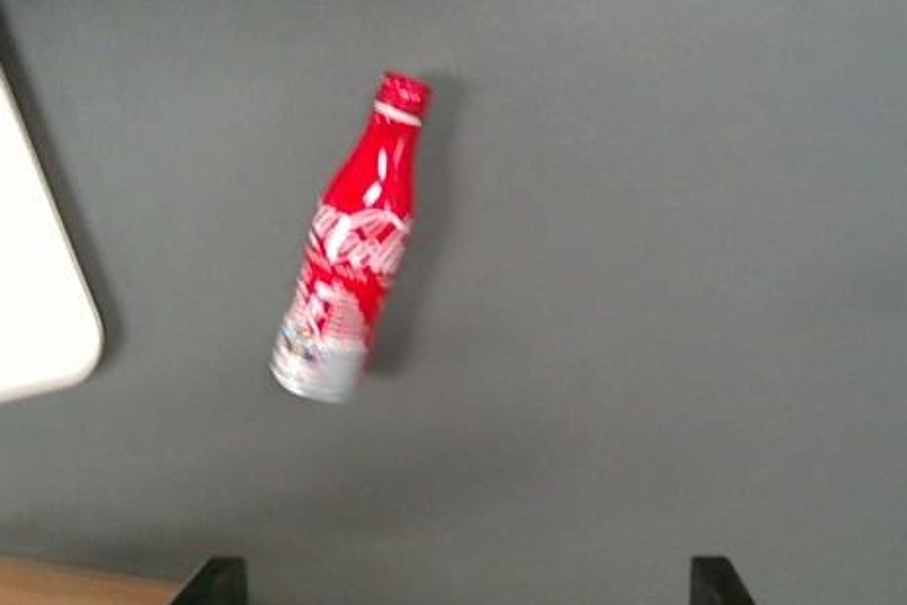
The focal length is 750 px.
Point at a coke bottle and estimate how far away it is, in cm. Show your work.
Position in the image: (357, 235)
Opposite edges: (304, 397), (411, 78)
Size in the image = sqrt((411 - 304)^2 + (397 - 78)^2) = 336 px
Actual size ≈ 19.0 cm
Distance = focal length * actual size / size in the image = 750 * 19.0 / 336 = 42.4 cm
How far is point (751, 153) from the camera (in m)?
0.43
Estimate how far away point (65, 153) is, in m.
0.44
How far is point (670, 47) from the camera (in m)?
0.42
